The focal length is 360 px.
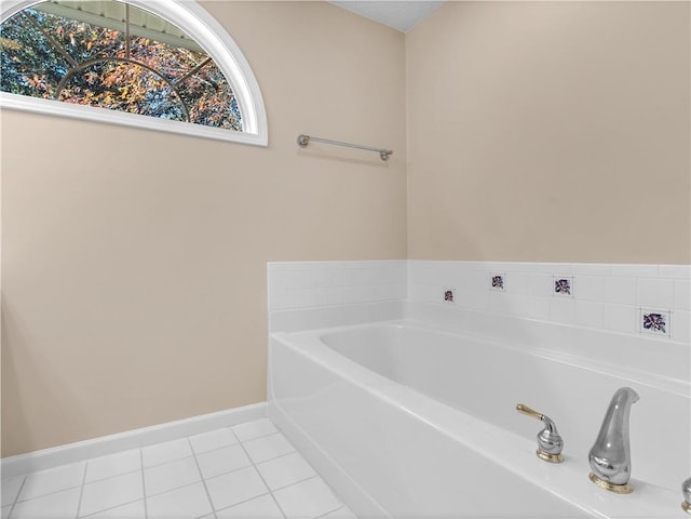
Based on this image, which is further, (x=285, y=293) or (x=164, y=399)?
(x=285, y=293)

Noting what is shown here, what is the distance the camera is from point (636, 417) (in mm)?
1187

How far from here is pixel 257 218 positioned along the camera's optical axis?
76.3 inches

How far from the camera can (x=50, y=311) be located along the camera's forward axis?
58.8 inches

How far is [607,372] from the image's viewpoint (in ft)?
4.30

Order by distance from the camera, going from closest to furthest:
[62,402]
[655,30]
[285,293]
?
[655,30]
[62,402]
[285,293]

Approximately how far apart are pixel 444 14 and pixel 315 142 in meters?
1.10

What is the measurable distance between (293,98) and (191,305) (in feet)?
4.12

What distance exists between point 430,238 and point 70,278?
6.17ft

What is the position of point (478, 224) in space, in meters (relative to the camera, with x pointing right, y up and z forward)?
(0.73, 0.19, 1.96)

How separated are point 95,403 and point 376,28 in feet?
8.57

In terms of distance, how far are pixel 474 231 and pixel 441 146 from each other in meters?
0.59

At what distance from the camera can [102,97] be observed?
65.8 inches

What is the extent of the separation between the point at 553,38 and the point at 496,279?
1.13 meters

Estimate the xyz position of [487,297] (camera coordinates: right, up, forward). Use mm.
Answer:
(752, -203, 1901)

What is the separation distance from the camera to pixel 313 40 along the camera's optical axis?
2.11 metres

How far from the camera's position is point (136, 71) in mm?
1752

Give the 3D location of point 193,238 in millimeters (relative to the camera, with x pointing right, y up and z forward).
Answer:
(-750, 104, 1773)

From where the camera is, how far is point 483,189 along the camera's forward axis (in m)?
1.94

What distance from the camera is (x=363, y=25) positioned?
7.49 feet

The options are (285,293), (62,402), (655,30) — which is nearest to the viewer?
(655,30)

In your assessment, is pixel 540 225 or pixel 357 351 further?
pixel 357 351
